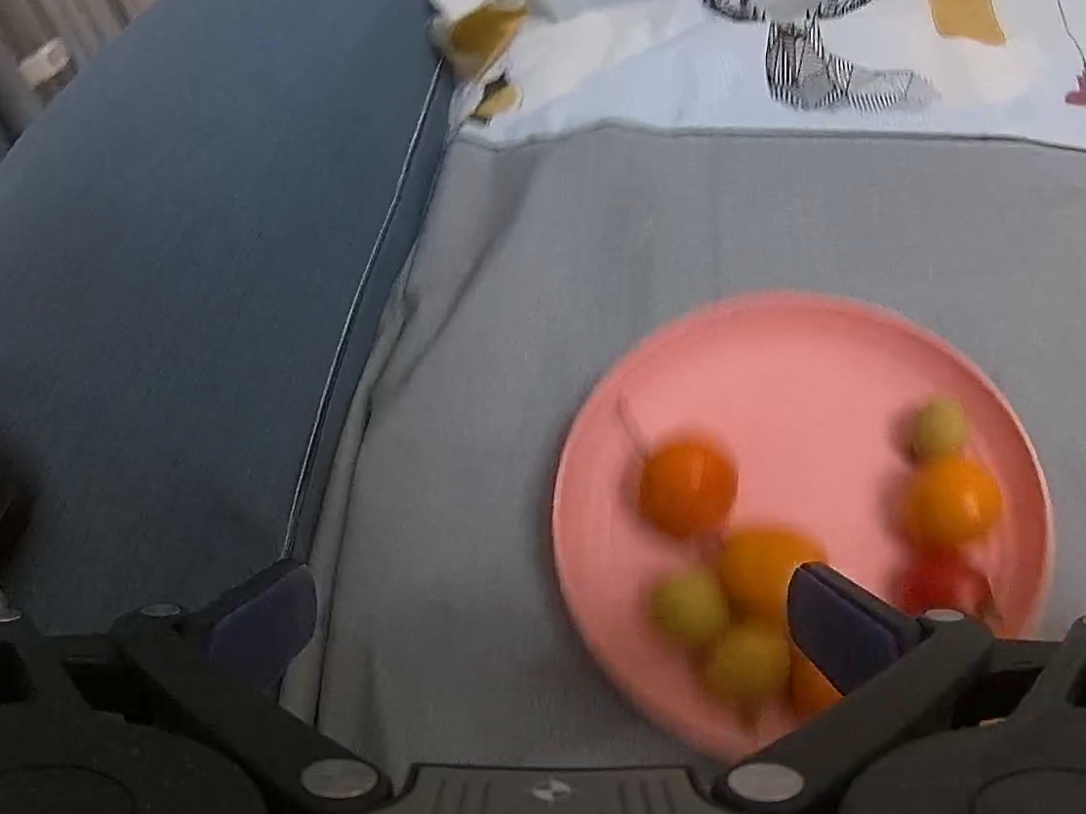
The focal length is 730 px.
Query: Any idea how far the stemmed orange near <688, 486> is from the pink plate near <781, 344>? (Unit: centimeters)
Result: about 9.0 cm
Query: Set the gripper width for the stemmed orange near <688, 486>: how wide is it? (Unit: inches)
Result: about 1.6 in
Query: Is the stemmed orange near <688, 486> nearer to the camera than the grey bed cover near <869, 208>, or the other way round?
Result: the stemmed orange
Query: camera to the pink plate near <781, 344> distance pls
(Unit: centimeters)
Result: about 31.7 cm
